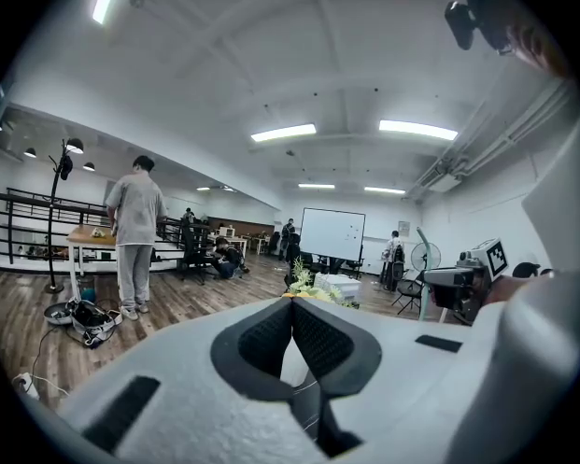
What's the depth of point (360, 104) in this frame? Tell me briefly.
Point (360, 104) is at a depth of 187.7 centimeters.
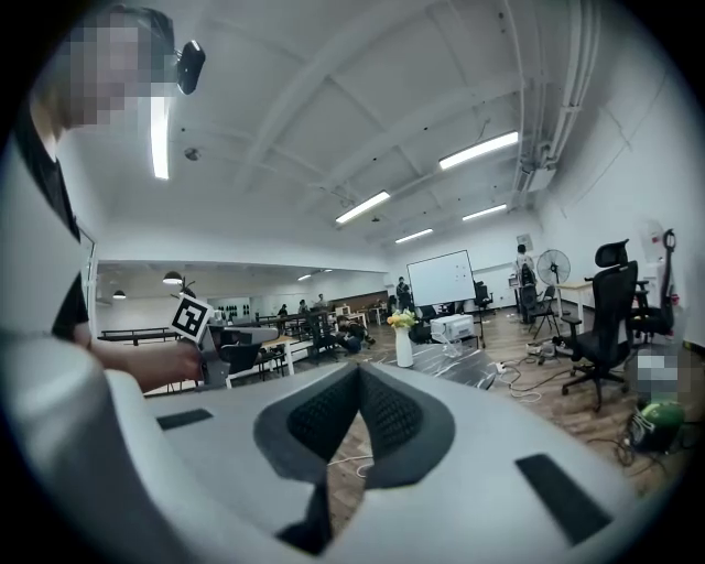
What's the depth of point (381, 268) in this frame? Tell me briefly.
Point (381, 268) is at a depth of 621.9 centimeters.
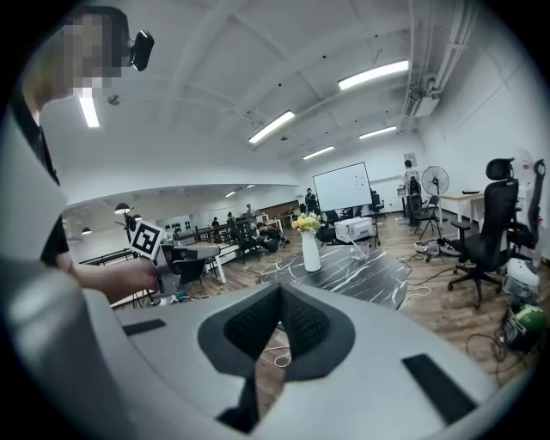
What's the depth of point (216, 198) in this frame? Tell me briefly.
Point (216, 198) is at a depth of 516.4 centimeters.
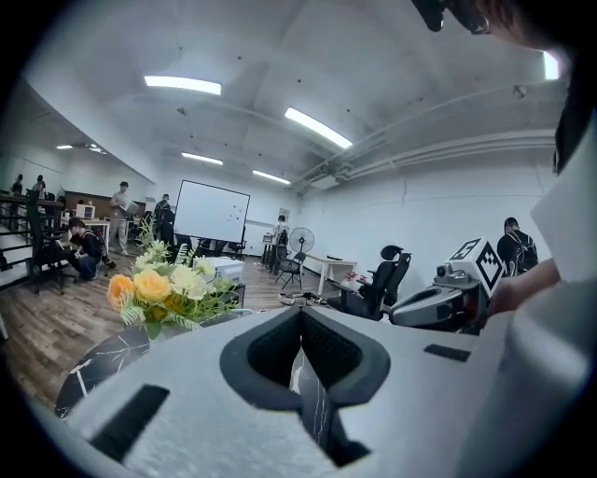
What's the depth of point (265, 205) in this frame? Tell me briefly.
Point (265, 205) is at a depth of 539.0 centimeters.
